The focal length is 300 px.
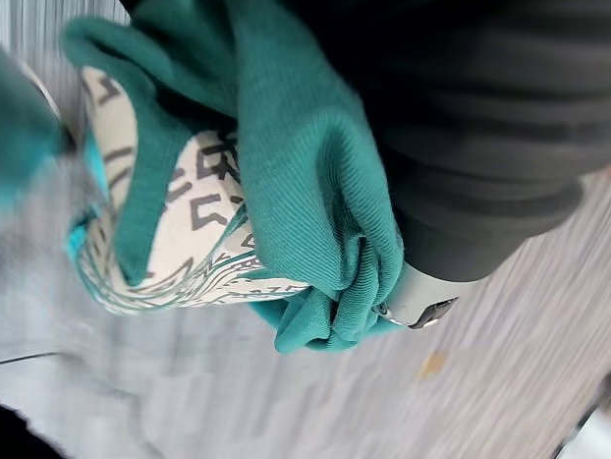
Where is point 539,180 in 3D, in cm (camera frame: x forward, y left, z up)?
(6.5, -5.1, 1.1)

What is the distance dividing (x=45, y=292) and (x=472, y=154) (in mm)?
882

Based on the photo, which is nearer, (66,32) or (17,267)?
(66,32)

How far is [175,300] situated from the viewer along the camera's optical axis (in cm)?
7.8

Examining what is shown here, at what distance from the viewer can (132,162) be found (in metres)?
0.062

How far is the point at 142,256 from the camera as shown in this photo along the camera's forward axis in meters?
0.068

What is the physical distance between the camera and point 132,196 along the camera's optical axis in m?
0.063

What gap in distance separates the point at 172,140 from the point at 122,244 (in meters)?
0.026

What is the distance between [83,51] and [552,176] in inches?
4.01

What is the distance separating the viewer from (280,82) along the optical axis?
54mm

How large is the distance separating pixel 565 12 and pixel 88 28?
8.5cm

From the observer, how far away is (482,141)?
2.40 inches

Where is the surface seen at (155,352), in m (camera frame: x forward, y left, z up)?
(0.819, 0.413, -0.340)

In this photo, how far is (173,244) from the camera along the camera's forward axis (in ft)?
0.220

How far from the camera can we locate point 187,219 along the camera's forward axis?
66 mm

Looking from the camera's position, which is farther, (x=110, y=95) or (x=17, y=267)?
(x=17, y=267)

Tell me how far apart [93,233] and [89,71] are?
41mm

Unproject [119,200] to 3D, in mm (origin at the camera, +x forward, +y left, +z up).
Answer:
(63, 39, 6)

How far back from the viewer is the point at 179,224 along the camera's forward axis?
0.218ft

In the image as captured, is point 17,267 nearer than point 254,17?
No
